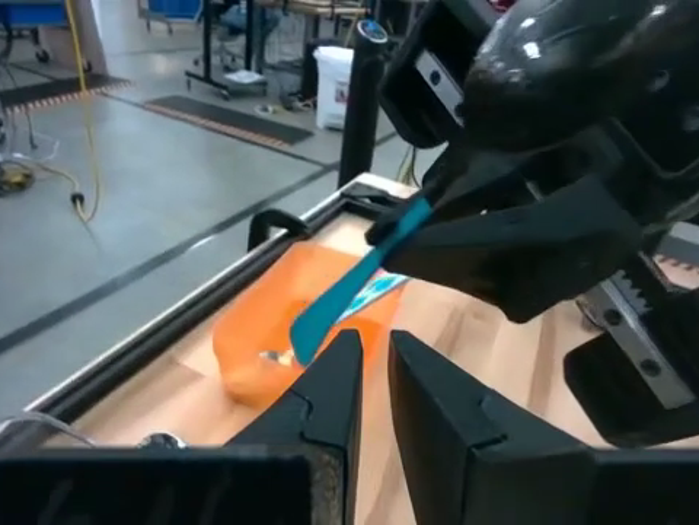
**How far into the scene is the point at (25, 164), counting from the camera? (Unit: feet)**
Roughly 8.4 feet.

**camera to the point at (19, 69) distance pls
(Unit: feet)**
It's roughly 12.7 feet from the lens.

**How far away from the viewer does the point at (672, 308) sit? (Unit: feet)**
0.5 feet or so.

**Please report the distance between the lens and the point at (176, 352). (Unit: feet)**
About 1.4 feet from the camera.

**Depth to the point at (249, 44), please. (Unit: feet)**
It's roughly 14.7 feet from the lens.

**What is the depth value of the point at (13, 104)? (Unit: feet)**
Its depth is about 10.7 feet.

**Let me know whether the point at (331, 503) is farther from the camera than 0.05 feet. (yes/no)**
Yes

